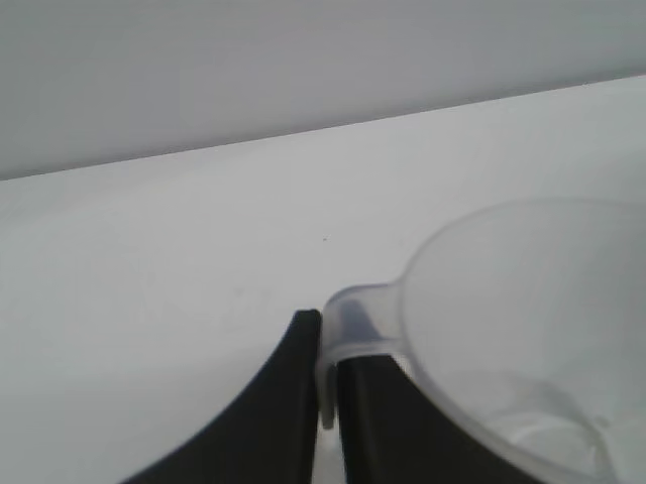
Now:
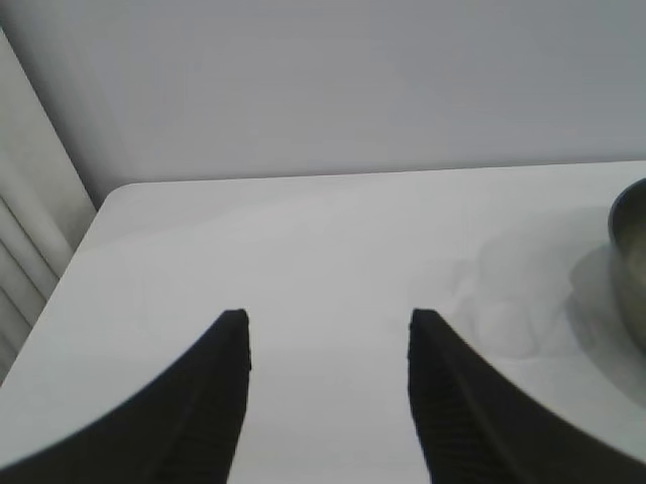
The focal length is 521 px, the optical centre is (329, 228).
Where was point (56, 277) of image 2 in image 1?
out of view
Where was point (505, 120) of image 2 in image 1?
[485, 13]
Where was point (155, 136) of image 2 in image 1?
out of view
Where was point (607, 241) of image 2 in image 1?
out of view
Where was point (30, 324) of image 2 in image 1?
out of view
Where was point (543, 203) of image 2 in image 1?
[586, 156]
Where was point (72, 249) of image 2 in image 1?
out of view
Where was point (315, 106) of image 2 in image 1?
[108, 22]
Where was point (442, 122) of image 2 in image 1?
[367, 31]
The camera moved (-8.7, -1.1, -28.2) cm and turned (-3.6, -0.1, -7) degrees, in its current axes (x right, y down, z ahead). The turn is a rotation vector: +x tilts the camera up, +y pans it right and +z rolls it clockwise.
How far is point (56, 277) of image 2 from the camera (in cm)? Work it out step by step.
Match in image 1: out of view, so can't triangulate
Depth by eye ≈ 55.2 cm
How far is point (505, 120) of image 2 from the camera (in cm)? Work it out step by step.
Match in image 1: (485, 13)
Lens distortion: small
Corrected for the turn = (485, 13) rotated by (3.6, 0.1, 7) degrees = (518, -5)
Disparity in y = -5 − 120 = -125 px
Pixels from centre = -5 − 228 = -233 px
Depth = (focal length × move down − pixels from centre × move ahead) / disparity = (521 × (-1.1) − (-233) × (-28.2)) / (-125) = (-573.1 − 6570.6) / (-125) = -7143.7 / (-125) = 57.1 cm
